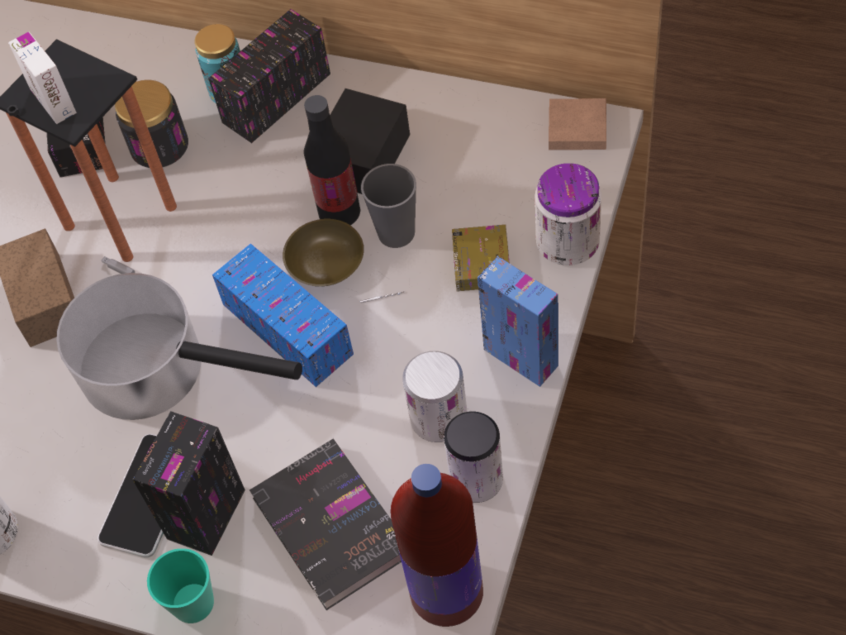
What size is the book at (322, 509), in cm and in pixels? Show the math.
Real size ~ 18.1 cm
Opposite edges: (292, 464), (369, 581)
Apparent size = sqrt((369 - 292)**2 + (581 - 464)**2) = 140 px
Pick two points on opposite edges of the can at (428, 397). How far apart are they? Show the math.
Real size ~ 7.1 cm
Opposite edges: (407, 401), (464, 391)
Apparent size = sqrt((464 - 407)**2 + (401 - 391)**2) = 58 px
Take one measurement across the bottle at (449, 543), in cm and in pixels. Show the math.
Real size ~ 8.5 cm
Opposite edges: (399, 549), (477, 540)
Apparent size = sqrt((477 - 399)**2 + (549 - 540)**2) = 79 px
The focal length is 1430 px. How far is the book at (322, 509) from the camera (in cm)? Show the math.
Depth = focal length * real size / apparent size = 1430 * 18.1 / 140 = 184.9 cm
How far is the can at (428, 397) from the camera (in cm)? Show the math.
Depth = focal length * real size / apparent size = 1430 * 7.1 / 58 = 175.1 cm
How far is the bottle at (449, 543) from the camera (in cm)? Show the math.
Depth = focal length * real size / apparent size = 1430 * 8.5 / 79 = 153.9 cm
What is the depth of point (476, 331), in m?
1.90
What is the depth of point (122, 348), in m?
1.92
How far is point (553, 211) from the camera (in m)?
1.84
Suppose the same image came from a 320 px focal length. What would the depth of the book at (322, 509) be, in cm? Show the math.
Depth = focal length * real size / apparent size = 320 * 18.1 / 140 = 41.4 cm
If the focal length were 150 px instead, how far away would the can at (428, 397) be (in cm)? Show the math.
Depth = focal length * real size / apparent size = 150 * 7.1 / 58 = 18.4 cm
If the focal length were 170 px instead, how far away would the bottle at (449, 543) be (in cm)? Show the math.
Depth = focal length * real size / apparent size = 170 * 8.5 / 79 = 18.3 cm
